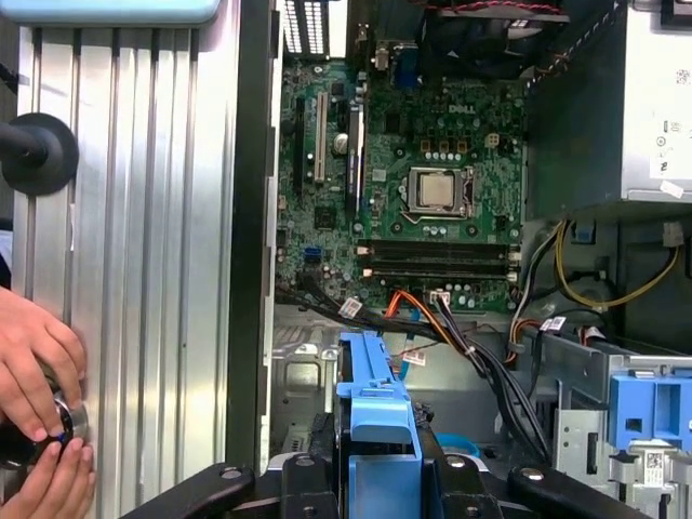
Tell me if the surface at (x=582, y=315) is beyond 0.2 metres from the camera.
yes
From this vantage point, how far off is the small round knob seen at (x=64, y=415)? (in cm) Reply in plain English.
Relative to the camera, the small round knob seen at (x=64, y=415) sits at a depth of 42 centimetres.
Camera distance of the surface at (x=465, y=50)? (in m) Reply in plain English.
Measured from the camera, the surface at (x=465, y=50) is 0.33 metres away.
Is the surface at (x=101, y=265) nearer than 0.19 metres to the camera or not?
no
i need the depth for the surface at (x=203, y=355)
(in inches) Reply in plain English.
The range from the camera to the surface at (x=203, y=355) is 17 inches.
